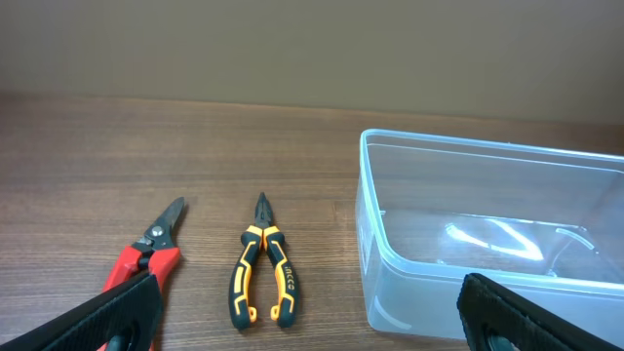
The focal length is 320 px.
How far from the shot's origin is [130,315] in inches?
3.17

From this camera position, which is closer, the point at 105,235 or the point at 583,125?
the point at 105,235

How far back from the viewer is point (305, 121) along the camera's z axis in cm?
56.7

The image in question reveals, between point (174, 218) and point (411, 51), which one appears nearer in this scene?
point (174, 218)

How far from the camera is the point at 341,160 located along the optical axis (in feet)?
1.55

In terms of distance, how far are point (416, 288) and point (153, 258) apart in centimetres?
22.0

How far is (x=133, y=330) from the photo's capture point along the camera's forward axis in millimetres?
82

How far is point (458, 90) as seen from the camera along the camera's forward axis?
633 mm

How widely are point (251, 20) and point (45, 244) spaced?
0.42 metres

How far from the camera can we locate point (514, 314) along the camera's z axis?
71 mm

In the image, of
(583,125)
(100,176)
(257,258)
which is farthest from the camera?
(583,125)

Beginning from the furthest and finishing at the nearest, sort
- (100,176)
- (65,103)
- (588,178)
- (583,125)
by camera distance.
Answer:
(583,125)
(65,103)
(100,176)
(588,178)

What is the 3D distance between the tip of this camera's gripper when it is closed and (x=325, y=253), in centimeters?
23.2

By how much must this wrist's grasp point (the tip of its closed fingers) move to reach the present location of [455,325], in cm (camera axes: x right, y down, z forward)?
(10.9, 7.9, 14.3)

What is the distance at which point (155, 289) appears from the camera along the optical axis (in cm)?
9.4

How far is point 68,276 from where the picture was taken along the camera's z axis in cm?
27.1

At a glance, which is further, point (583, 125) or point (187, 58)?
point (583, 125)

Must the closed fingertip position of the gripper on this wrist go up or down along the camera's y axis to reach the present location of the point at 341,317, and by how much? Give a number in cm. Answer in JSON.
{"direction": "down", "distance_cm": 8.5}

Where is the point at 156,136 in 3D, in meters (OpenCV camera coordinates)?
(-0.238, -0.061, 0.479)

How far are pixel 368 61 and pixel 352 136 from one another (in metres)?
0.16

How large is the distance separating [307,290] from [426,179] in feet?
0.57

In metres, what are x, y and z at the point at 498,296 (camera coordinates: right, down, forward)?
(0.046, 0.030, 0.077)

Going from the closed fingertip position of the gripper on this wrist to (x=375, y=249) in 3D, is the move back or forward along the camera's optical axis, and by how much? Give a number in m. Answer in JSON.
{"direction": "forward", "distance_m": 0.118}

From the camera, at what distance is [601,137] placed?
2.123ft

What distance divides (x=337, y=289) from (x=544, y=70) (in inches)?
24.98

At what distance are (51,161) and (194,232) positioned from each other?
0.24 metres

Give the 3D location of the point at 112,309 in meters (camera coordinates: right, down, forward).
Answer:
(-0.047, 0.031, 0.074)
